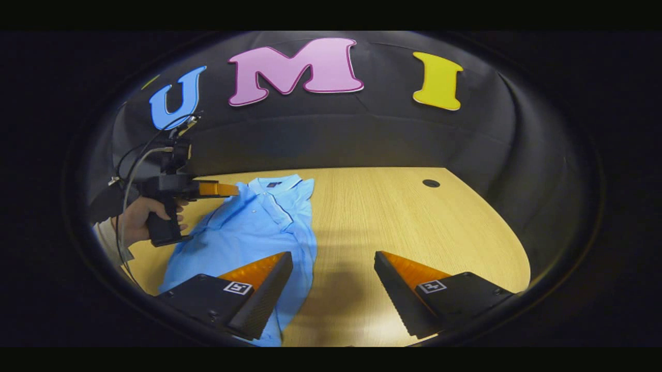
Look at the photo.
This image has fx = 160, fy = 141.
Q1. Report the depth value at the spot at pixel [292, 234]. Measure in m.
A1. 0.292 metres

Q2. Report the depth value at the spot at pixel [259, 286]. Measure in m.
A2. 0.077 metres

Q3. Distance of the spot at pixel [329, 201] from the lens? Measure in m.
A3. 0.382 metres

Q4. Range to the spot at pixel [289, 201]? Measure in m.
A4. 0.386 metres

